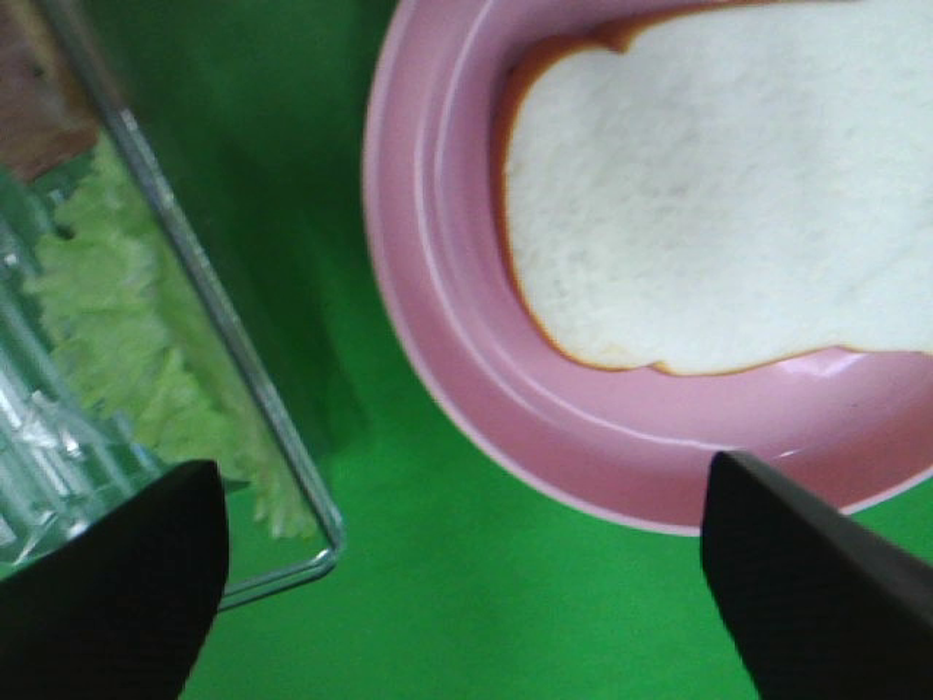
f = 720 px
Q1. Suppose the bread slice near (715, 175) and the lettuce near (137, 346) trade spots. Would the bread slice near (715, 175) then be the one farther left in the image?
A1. Yes.

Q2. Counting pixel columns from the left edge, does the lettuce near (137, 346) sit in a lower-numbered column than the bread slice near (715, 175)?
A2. Yes.

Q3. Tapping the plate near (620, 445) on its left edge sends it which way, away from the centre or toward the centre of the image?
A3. Away from the centre.

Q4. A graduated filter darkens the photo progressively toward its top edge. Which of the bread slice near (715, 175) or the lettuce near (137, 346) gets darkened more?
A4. The bread slice.

